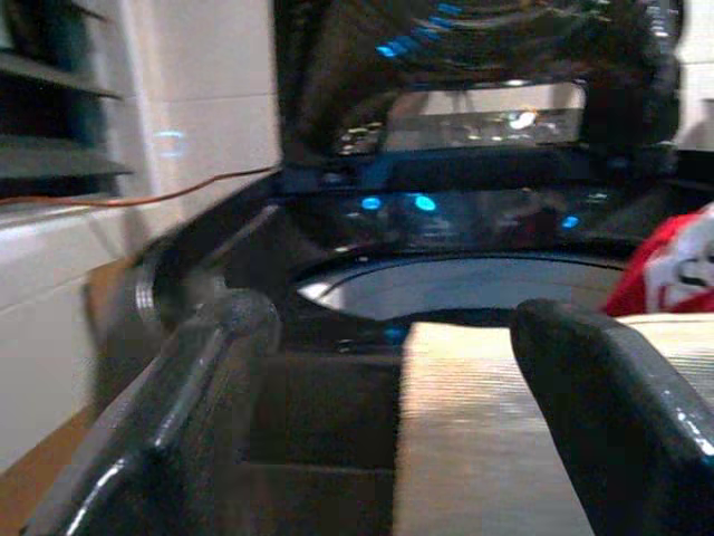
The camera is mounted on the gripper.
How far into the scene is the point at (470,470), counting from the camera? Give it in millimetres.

Somewhere near 211 millimetres.

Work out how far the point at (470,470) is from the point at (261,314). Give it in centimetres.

Close to 16.4 centimetres.

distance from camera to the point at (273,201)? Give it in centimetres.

It's about 59.6 centimetres away.

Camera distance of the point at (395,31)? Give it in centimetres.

Roughly 53.6 centimetres from the viewpoint.

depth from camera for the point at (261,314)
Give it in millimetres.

Close to 90 millimetres.

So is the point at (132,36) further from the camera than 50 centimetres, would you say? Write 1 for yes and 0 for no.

1

